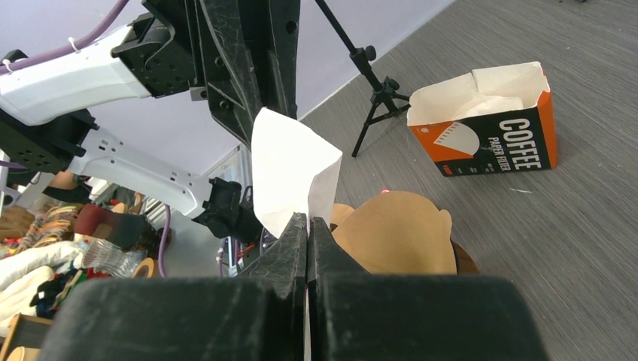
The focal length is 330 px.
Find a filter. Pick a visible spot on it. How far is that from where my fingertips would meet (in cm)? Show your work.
Where the fingertips would meet: at (308, 224), depth ≈ 14.9 cm
Filter: at (457, 138), depth ≈ 38.5 cm
Forward = object depth − fingertip depth = 38.5 − 14.9 = 23.6 cm
Right of the fingertips ≈ 17.3 cm
Down from the fingertips ≈ -7.3 cm
Total distance = √(forward² + right² + down²) = √(23.6² + 17.3² + (-7.3)²) = 30.2 cm
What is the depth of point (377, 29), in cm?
73.4
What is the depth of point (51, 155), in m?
0.40
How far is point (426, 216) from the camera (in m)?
0.23
